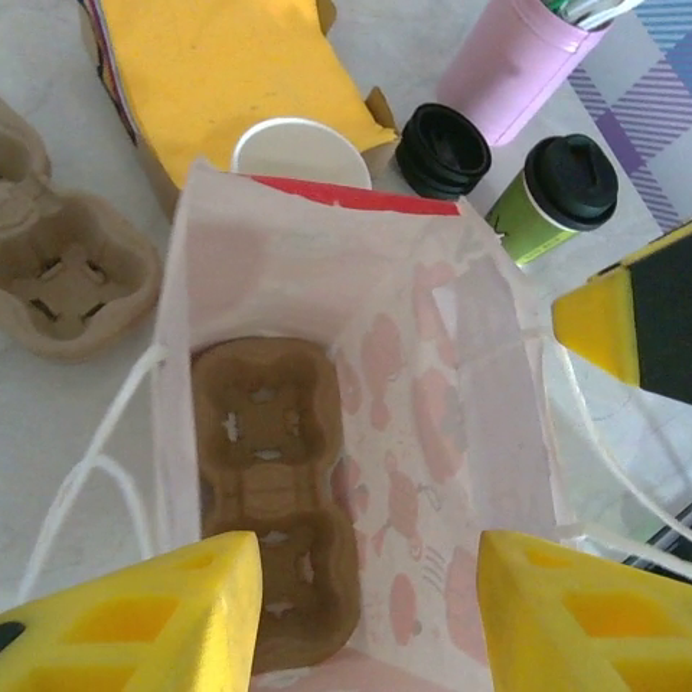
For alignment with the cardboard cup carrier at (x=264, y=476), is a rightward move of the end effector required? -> no
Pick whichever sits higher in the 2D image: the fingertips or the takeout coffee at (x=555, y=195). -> the takeout coffee at (x=555, y=195)
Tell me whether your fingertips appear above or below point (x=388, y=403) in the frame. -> below
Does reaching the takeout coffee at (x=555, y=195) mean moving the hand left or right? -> right
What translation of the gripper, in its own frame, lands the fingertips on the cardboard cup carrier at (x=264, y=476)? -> 6.6 cm left, 17.0 cm down, 23.3 cm forward
